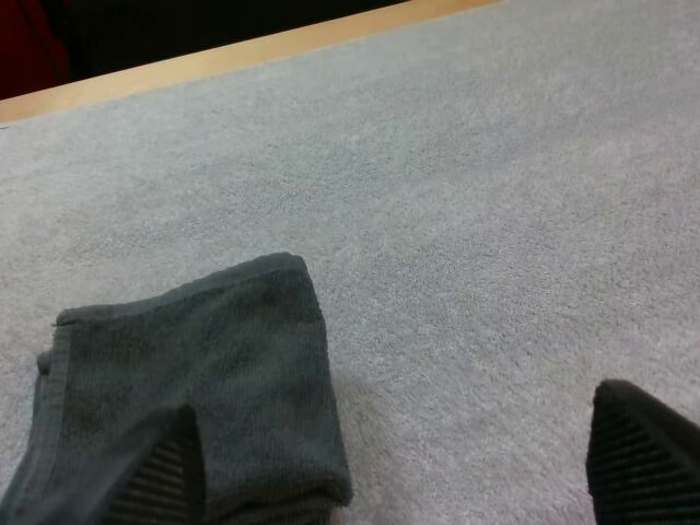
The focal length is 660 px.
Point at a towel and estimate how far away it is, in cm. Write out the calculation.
Location: (230, 345)
Opposite edges: (35, 392), (332, 388)
Span in the image = sqrt((332 - 35)**2 + (392 - 388)**2) = 297 px
Actual span ~ 15.9 cm
Distance = focal length * actual span / span in the image = 660 * 15.9 / 297 = 35.3 cm
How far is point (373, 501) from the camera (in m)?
0.34
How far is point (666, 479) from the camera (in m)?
0.08
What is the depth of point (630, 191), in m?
0.47
